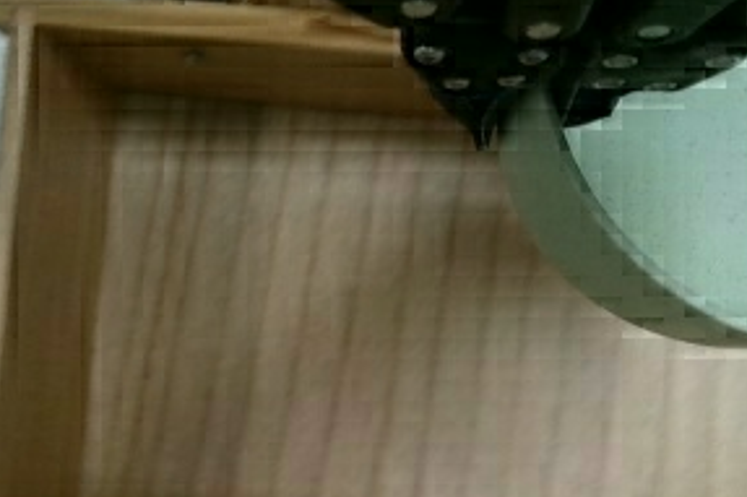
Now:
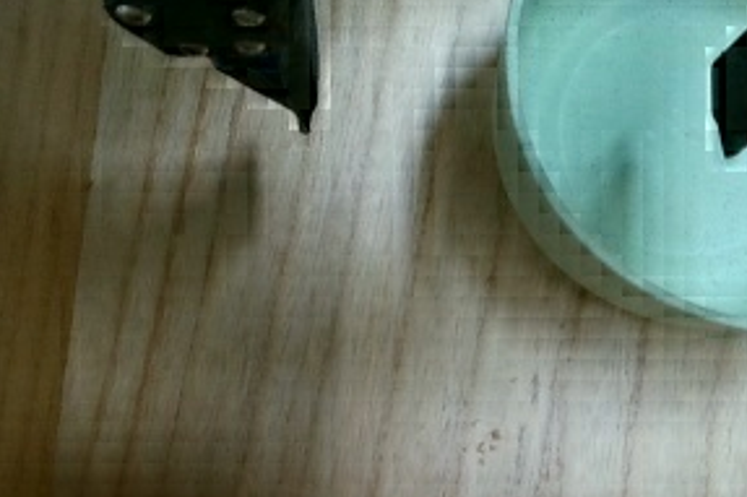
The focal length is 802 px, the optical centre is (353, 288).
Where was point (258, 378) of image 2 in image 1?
[191, 466]
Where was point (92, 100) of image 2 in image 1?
[94, 301]
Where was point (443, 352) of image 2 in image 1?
[301, 452]
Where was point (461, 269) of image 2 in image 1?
[313, 402]
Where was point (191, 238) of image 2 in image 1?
[152, 382]
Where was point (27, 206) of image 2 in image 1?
[55, 383]
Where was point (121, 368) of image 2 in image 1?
[111, 459]
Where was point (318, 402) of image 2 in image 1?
[226, 480]
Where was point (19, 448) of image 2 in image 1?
out of view
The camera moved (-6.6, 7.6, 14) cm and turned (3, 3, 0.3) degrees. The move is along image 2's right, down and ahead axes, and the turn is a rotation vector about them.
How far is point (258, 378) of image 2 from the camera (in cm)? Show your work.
Same point in image 1: (191, 466)
Lens distortion: small
Without the rotation = (191, 466) rotated by (-3, -3, -0.3) degrees = (145, 514)
Shift in y = 514 - 378 = 136 px
Pixels from centre = 514 - 288 = 226 px
Depth = (focal length * move down - pixels from centre * move ahead) / shift = (802 * 7.6 - 226 * 14) / 136 = (6095.2 - 3164) / 136 = 2931.2 / 136 = 21.6 cm
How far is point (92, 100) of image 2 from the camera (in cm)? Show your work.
Same point in image 1: (94, 301)
Lens distortion: small
Without the rotation = (94, 301) rotated by (-3, -3, -0.3) degrees = (46, 345)
Shift in y = 345 - 100 = 245 px
Pixels from centre = 345 - 288 = 57 px
Depth = (focal length * move down - pixels from centre * move ahead) / shift = (802 * 7.6 - 57 * 14) / 245 = (6095.2 - 798) / 245 = 5297.2 / 245 = 21.6 cm
